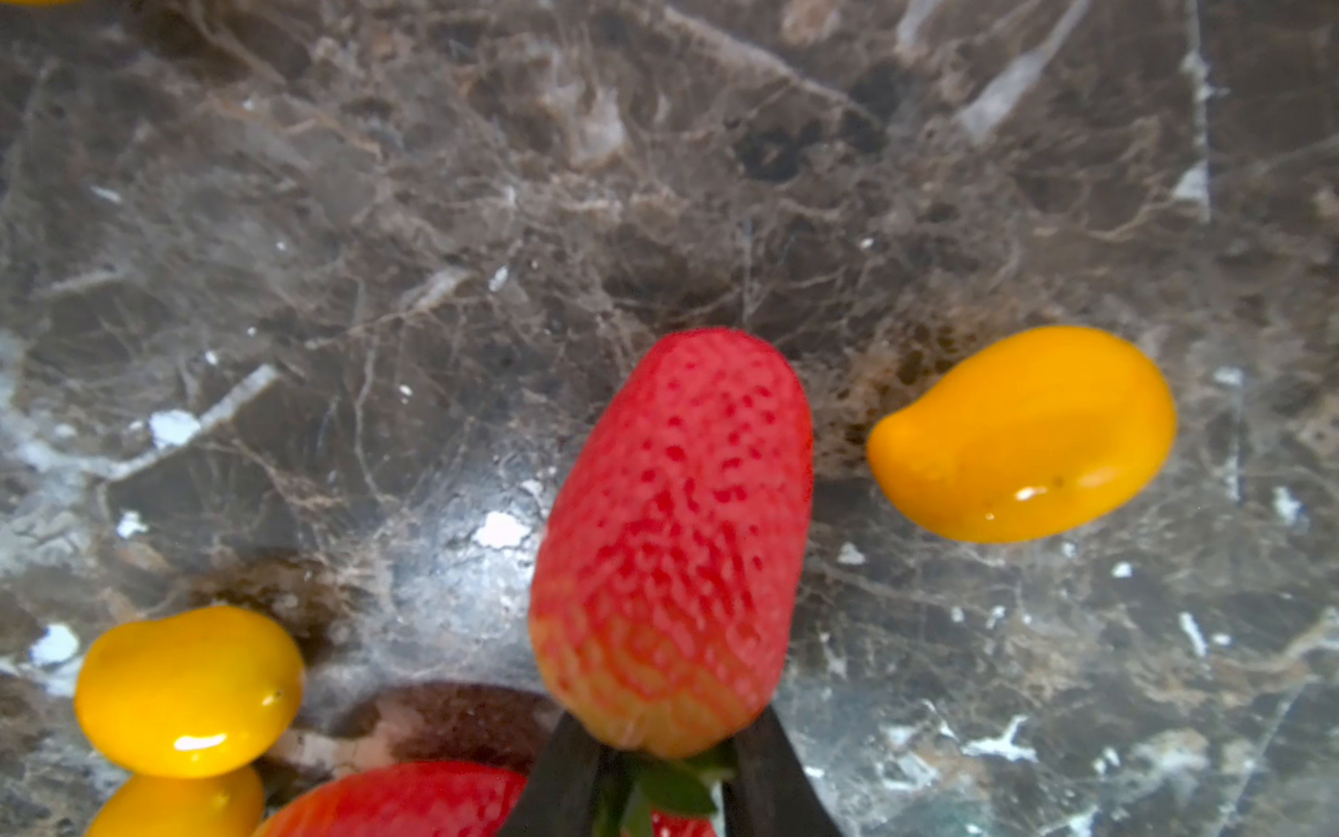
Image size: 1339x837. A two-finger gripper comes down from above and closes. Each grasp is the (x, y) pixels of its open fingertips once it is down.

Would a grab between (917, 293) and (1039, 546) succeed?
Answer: Yes

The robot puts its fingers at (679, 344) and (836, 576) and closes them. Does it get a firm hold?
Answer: No

